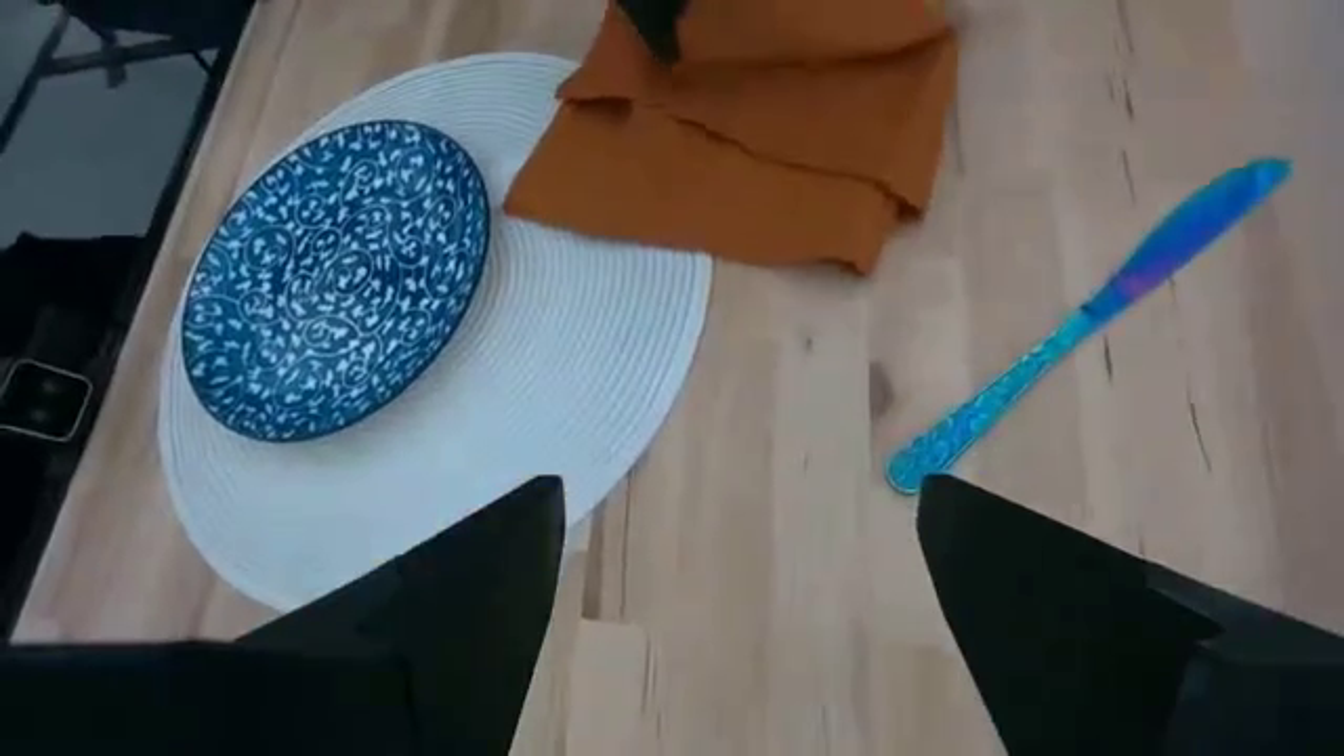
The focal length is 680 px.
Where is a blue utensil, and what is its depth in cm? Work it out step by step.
Location: (1210, 211)
Edge pixels: (891, 484), (1271, 159)
Span in the image = √((1271 - 891)² + (484 - 159)²) = 500 px
Actual span ≈ 22.5 cm
Distance = focal length · actual span / span in the image = 680 · 22.5 / 500 = 30.6 cm
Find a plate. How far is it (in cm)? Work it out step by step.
Location: (343, 261)
Edge pixels: (210, 414), (460, 147)
Span in the image = √((460 - 210)² + (414 - 147)²) = 366 px
Actual span ≈ 21.0 cm
Distance = focal length · actual span / span in the image = 680 · 21.0 / 366 = 39.0 cm
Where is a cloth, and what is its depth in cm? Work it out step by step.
Location: (748, 154)
Edge pixels: (559, 109), (942, 140)
Span in the image = √((942 - 559)² + (140 - 109)²) = 384 px
Actual span ≈ 22.0 cm
Distance = focal length · actual span / span in the image = 680 · 22.0 / 384 = 39.0 cm
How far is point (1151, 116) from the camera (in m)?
0.323
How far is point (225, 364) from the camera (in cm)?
40.5
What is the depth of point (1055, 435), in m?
0.286
